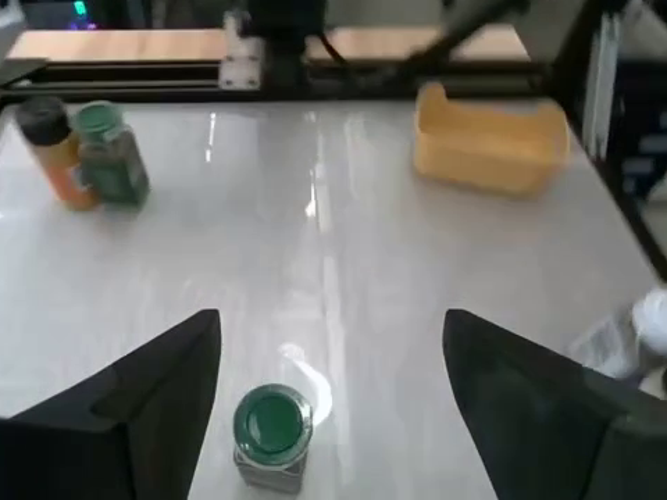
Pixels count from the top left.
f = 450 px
the jar located at <271, 434> distance to camera (millimetres) ... 239
point <498, 335> or point <603, 435> farther away ... point <498, 335>
lens-to-point <325, 295> distance (millimetres) ... 421
